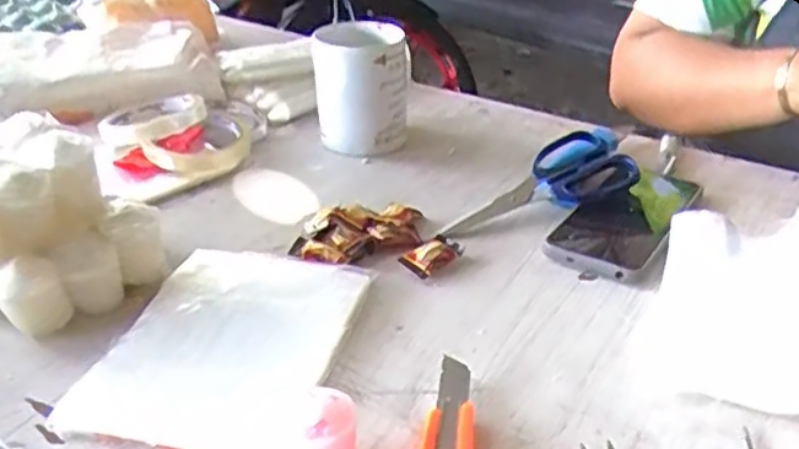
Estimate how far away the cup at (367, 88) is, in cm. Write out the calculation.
Edges: (361, 20), (361, 157)
True size ~ 12.2 cm
Size in pixels = 157 - 20 = 137 px
Focal length ~ 760 px
Distance = focal length * true size / size in pixels = 760 * 12.2 / 137 = 67.7 cm
